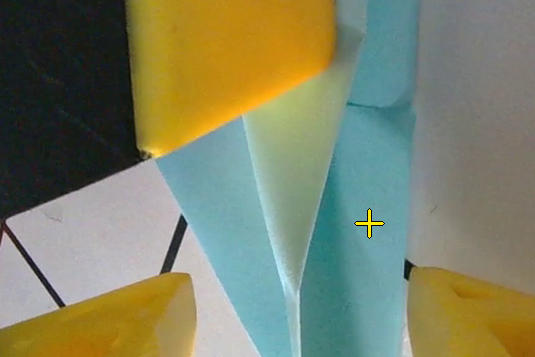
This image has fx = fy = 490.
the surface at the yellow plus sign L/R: right
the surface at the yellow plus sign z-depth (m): 0.11
